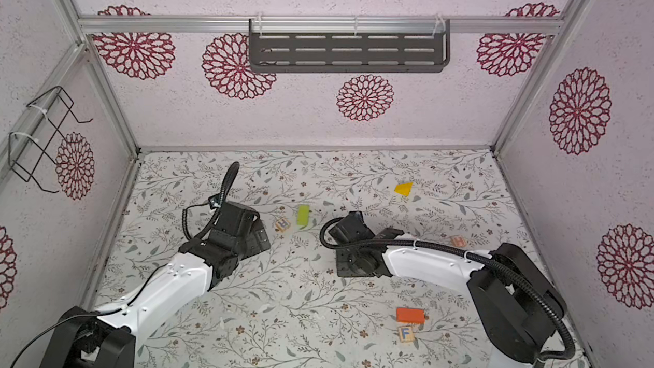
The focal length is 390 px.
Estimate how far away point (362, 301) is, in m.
0.917
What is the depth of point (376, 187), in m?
1.142
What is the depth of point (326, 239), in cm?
80.4
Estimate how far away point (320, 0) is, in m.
0.921
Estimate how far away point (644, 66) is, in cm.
75.5
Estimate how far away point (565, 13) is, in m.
0.932
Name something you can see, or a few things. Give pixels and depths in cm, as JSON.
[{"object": "yellow triangle wood block", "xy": [406, 189], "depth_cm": 112.1}]
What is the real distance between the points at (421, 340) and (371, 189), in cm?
43.9
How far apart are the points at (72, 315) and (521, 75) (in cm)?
119.3
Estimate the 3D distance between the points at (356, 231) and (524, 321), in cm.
32.8
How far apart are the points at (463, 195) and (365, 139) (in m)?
0.349
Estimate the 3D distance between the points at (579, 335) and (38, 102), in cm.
132.5
